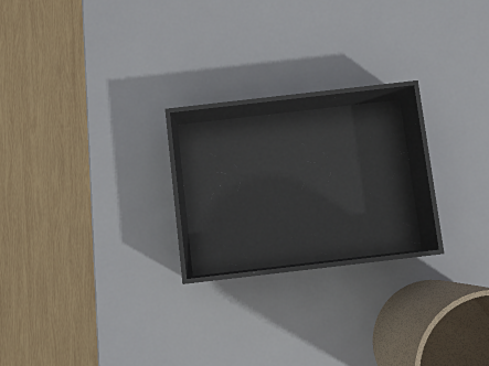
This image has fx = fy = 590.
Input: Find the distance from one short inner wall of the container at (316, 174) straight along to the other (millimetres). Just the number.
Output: 229
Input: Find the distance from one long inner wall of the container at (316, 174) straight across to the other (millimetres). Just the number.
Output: 154
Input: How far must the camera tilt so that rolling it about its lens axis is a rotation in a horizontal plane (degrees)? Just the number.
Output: 6
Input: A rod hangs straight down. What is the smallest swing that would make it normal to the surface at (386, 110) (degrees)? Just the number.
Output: 0
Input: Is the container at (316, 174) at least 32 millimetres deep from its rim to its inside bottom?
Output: Yep.
